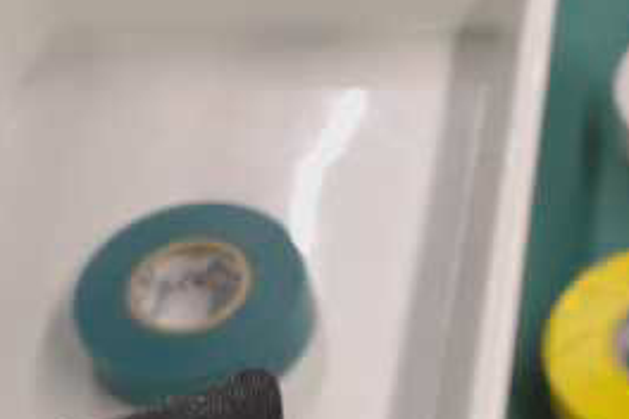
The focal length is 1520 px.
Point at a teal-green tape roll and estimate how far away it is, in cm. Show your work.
Location: (194, 296)
Edge pixels: (77, 326), (303, 270)
Apparent span = √((303 − 77)² + (326 − 270)²) = 233 px
Physical span ≈ 6.9 cm
Distance from the camera = focal length × physical span / apparent span = 1520 × 6.9 / 233 = 45.0 cm
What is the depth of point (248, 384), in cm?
15.6
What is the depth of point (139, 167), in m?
0.525
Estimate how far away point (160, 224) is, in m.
0.478
